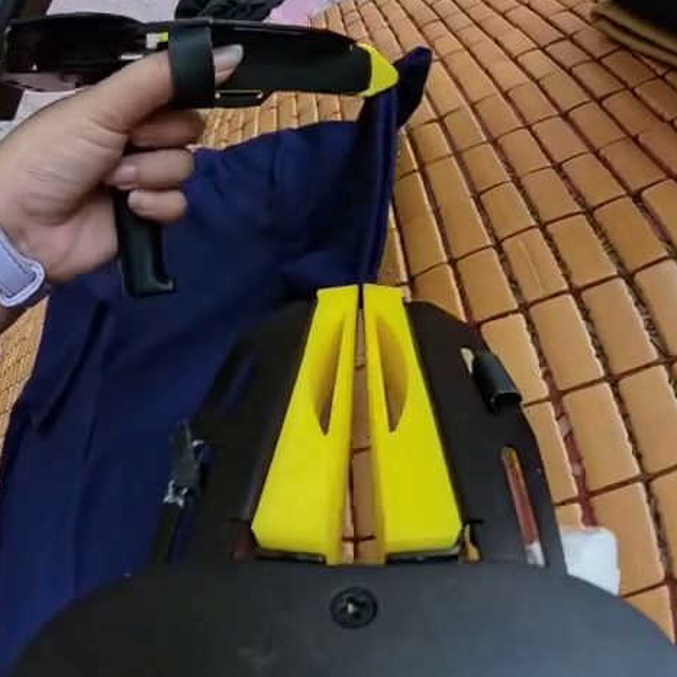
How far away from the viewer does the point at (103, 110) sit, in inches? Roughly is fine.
The z-distance from the camera to the point at (103, 110) is 5in.

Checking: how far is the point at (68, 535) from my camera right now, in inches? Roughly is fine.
Seen from the camera, the point at (68, 535) lies at a depth of 10in.

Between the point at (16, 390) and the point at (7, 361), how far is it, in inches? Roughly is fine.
The point at (7, 361) and the point at (16, 390) are 5in apart.

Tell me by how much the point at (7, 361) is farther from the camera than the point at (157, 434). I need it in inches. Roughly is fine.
The depth offset of the point at (7, 361) relative to the point at (157, 434) is 10in.

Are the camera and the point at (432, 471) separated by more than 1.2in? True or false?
True

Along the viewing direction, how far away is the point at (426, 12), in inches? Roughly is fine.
The camera is separated from the point at (426, 12) by 11in.

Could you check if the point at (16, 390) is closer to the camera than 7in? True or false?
False

